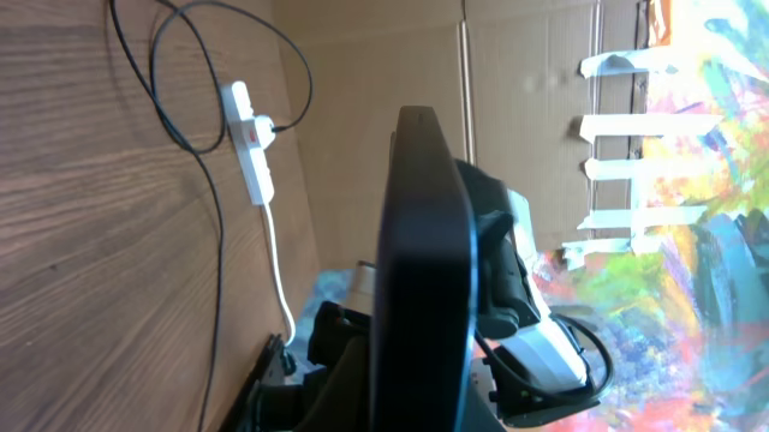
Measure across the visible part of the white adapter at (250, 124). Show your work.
Physical size ≈ 20.5 cm
Edge pixels: (237, 82), (272, 196)
Apparent size = √((272 - 237)² + (196 - 82)²) = 119 px
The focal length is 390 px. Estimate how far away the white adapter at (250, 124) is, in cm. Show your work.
Distance = focal length · physical size / apparent size = 390 · 20.5 / 119 = 67.2 cm
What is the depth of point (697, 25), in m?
0.90
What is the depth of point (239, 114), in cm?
63.0
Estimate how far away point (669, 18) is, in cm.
88.6
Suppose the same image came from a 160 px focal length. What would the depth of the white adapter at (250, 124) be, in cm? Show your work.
Distance = focal length · physical size / apparent size = 160 · 20.5 / 119 = 27.6 cm
